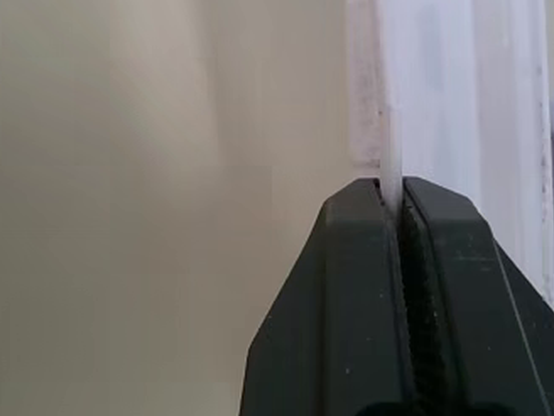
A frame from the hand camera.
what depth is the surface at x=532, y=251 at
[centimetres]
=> 15.4 cm.
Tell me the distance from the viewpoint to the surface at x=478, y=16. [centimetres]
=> 15.4 cm.
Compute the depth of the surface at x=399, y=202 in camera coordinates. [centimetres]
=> 8.7 cm.
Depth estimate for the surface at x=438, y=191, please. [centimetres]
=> 8.5 cm.
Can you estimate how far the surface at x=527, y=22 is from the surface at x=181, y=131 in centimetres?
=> 9.3 cm.
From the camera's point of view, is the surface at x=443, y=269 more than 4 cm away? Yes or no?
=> Yes.
